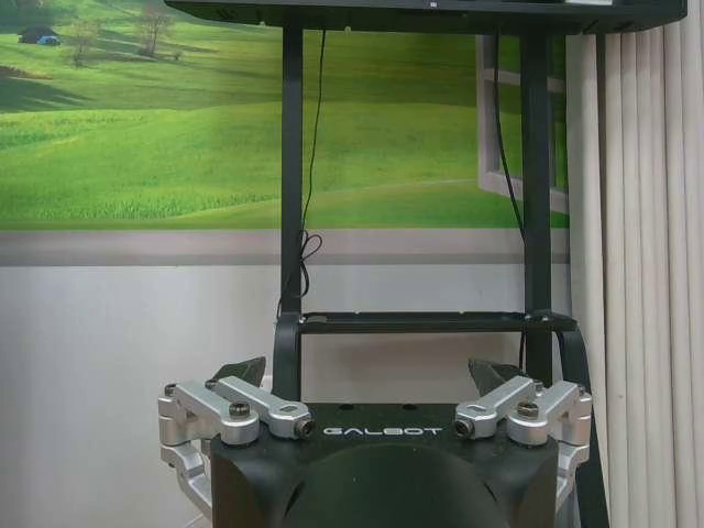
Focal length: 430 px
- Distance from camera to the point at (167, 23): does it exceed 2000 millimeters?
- No
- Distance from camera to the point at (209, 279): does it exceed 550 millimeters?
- Yes
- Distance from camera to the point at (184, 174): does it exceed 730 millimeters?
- Yes
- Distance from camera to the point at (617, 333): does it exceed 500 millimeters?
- Yes
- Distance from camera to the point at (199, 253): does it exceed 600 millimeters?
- Yes
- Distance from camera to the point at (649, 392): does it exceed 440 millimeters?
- Yes
